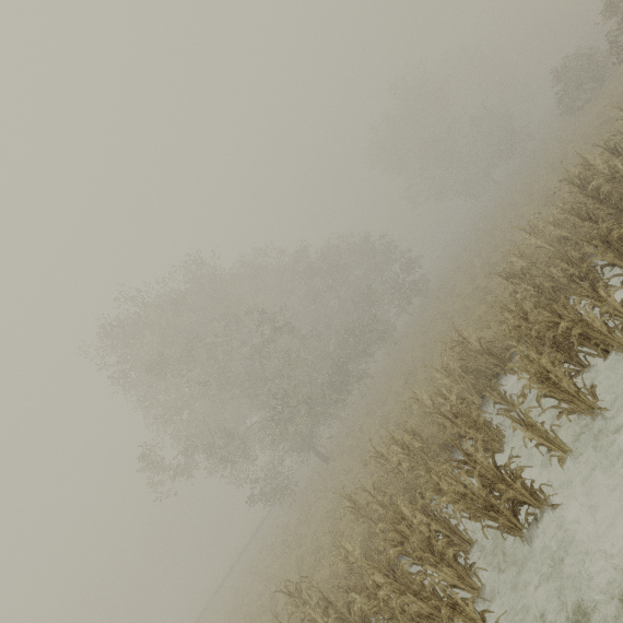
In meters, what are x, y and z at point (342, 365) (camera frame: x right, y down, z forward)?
(2.20, 3.85, 24.87)

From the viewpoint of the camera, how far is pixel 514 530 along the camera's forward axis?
223 inches

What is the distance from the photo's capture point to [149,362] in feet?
68.7

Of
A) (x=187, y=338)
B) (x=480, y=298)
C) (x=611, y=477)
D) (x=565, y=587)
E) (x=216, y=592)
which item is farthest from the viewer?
(x=216, y=592)

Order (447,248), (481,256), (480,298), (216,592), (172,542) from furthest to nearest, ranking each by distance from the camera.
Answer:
(172,542), (447,248), (216,592), (481,256), (480,298)

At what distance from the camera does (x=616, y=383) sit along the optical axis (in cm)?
646

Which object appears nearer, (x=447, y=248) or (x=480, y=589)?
(x=480, y=589)

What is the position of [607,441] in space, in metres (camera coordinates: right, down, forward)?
(4.93, 2.16, 5.87)

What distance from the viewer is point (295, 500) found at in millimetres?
25965

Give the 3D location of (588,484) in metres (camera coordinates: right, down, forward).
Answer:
(4.46, 2.79, 5.66)

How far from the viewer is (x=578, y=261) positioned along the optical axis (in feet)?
25.4

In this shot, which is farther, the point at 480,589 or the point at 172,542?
the point at 172,542

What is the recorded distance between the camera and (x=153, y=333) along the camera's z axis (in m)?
21.5

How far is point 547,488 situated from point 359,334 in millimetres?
20331

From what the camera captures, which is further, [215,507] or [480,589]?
[215,507]

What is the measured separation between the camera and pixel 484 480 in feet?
20.3

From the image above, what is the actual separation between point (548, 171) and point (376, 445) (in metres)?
20.3

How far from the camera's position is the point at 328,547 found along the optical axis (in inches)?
481

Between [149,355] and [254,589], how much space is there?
1444 cm
